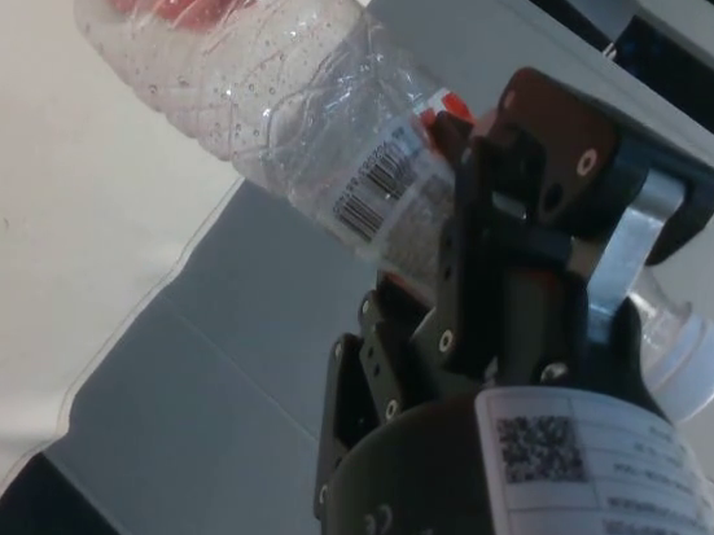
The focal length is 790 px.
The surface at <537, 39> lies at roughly 1.27 m from the camera.
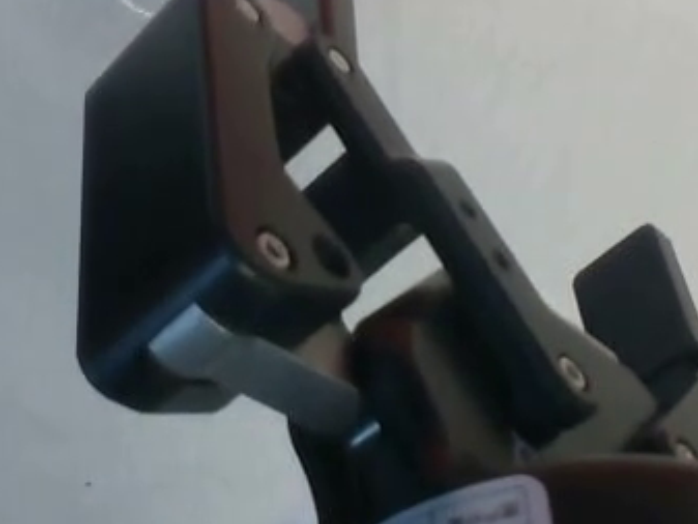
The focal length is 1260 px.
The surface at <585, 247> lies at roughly 0.61 m from the camera.
